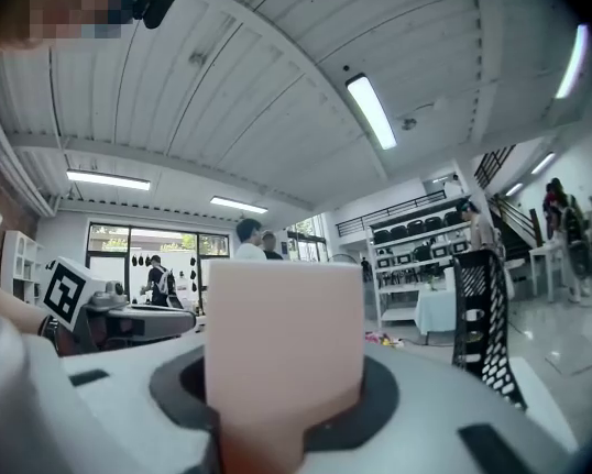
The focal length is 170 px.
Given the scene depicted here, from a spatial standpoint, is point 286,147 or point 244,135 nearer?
point 244,135

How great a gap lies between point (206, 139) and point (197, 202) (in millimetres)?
1761

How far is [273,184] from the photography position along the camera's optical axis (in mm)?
3113

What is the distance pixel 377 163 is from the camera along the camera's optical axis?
2.58m

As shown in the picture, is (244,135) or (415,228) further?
(415,228)

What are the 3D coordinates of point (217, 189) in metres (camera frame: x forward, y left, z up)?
(2.868, 1.460, 0.912)

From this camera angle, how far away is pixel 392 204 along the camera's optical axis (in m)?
7.14

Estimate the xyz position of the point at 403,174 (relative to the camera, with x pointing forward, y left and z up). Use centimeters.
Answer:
(302.4, -217.2, 127.2)

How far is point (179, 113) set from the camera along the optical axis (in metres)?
1.30

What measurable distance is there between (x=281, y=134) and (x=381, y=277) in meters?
3.00

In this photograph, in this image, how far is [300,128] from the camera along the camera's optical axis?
6.320ft

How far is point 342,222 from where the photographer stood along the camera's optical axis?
25.085 feet

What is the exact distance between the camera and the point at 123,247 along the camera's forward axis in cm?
247.6

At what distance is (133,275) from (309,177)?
165.72 inches

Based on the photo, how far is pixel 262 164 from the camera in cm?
250.4

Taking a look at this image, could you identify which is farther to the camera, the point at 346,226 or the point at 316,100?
the point at 346,226

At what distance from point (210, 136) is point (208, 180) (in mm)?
768

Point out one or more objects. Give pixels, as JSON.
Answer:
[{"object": "folder", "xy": [285, 335]}, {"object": "file holder", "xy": [490, 319]}]
